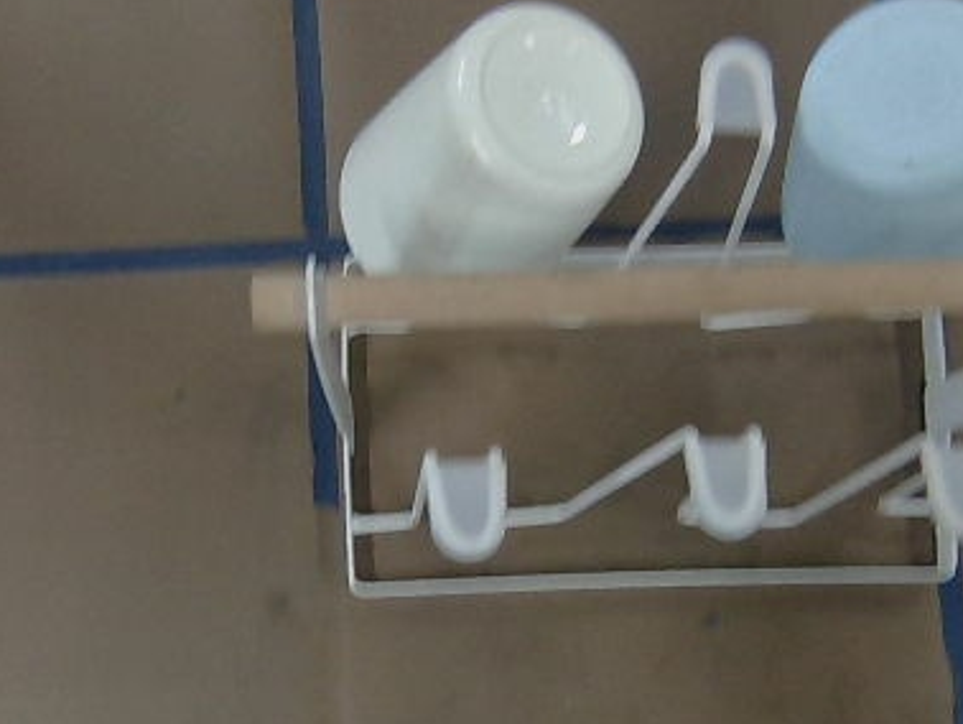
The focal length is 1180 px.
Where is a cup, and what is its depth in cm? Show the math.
Position in the image: (500, 149)
Edges: (414, 80), (574, 241)
Apparent size = √((574 - 414)² + (241 - 80)²) = 227 px
Actual size ≈ 6.2 cm
Depth = focal length · actual size / apparent size = 1180 · 6.2 / 227 = 32.2 cm
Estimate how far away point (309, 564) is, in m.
0.457
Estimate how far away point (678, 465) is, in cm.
46.0
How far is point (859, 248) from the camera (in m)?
0.342
